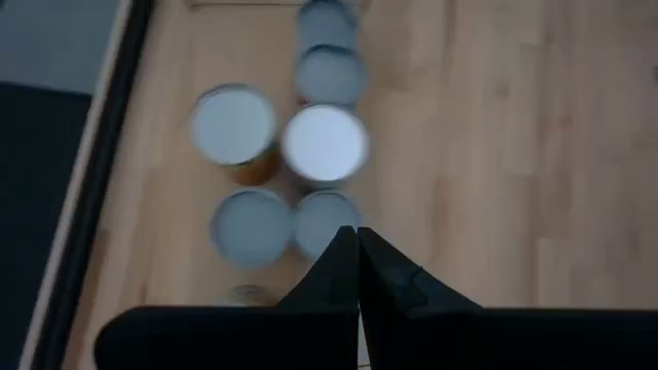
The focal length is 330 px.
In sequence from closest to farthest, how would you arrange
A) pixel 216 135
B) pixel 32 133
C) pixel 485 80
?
1. pixel 216 135
2. pixel 485 80
3. pixel 32 133

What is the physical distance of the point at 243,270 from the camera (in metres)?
0.368

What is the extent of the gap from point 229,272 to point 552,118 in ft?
1.521

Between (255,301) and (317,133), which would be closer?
(317,133)

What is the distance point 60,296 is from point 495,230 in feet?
1.626

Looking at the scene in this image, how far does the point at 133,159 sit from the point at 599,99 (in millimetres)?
623

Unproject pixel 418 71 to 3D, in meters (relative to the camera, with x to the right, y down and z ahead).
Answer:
(0.117, -0.156, 0.444)

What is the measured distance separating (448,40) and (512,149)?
0.172 metres

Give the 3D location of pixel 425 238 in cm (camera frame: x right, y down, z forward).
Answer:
(11.4, 6.2, 40.5)

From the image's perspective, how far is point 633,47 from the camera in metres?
0.484

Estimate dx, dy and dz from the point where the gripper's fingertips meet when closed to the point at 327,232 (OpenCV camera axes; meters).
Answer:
(-0.013, 0.021, 0.188)

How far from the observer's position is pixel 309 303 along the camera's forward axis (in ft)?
0.196

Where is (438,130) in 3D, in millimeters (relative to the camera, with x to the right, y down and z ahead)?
(139, -75, 431)

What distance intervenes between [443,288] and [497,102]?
0.451 m

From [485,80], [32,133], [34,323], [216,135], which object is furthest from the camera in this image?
[32,133]

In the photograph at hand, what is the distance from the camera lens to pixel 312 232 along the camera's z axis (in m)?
0.296

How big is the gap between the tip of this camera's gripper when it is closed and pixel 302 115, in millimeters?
178

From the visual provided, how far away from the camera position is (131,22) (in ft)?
1.344

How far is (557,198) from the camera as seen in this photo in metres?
0.431

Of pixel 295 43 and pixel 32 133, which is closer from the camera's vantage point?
pixel 295 43

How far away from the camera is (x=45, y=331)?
33.5cm

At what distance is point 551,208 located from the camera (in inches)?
16.85

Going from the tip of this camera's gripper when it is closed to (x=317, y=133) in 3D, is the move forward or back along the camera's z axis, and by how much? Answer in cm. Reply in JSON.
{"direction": "forward", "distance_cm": 15.6}

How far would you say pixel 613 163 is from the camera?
447 mm

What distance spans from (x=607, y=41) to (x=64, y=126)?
1479 millimetres

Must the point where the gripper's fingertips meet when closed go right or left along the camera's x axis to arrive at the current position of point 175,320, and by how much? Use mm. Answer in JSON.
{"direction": "left", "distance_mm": 26}

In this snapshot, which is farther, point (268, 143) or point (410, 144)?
point (410, 144)
